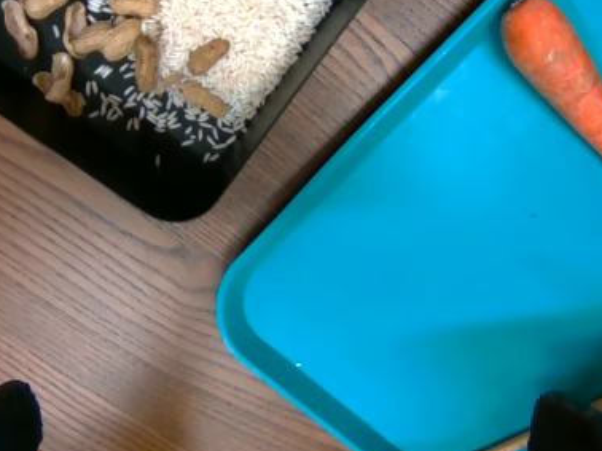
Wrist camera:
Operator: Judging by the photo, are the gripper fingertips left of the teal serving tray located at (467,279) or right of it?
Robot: left
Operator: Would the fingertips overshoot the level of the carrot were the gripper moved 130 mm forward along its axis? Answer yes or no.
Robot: no
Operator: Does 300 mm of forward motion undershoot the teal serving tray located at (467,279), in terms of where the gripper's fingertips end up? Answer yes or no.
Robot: no
